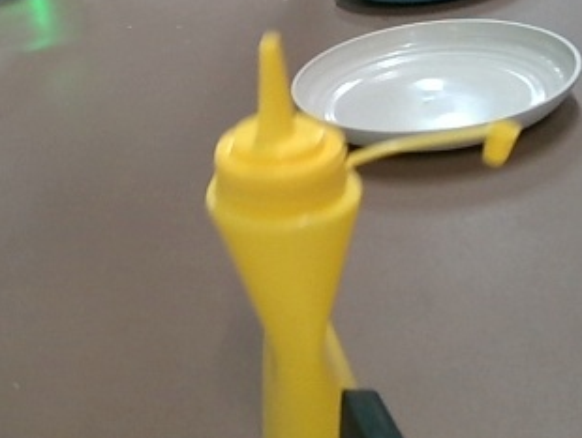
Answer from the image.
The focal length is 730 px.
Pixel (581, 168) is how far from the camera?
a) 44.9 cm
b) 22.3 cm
a
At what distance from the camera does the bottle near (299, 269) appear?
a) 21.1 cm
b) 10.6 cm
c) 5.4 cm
a
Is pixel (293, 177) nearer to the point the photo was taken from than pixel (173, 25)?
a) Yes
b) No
a
